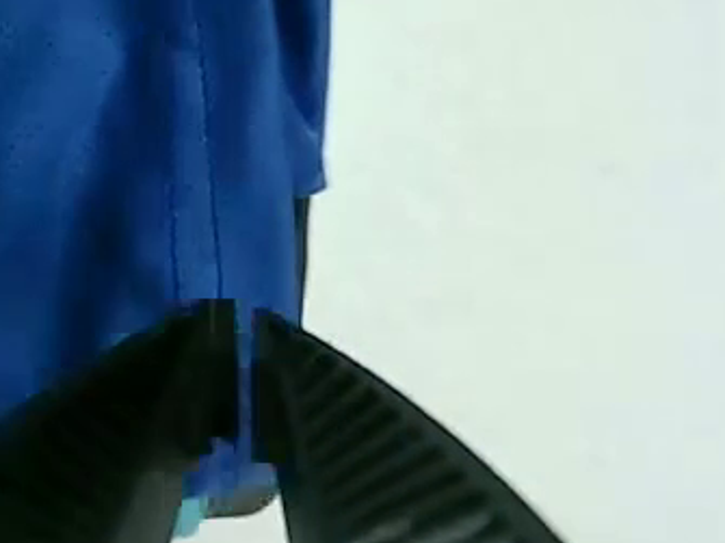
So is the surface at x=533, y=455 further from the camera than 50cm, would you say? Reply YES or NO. NO
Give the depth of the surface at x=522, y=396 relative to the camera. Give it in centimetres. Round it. 27cm from the camera.
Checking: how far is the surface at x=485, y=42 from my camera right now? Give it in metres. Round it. Roughly 0.26m from the viewpoint.
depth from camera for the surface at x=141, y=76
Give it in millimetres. Looks like 156mm.
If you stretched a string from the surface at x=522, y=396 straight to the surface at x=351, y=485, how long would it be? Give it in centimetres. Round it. Best guess: 17cm.
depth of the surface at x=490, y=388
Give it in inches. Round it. That's 10in.
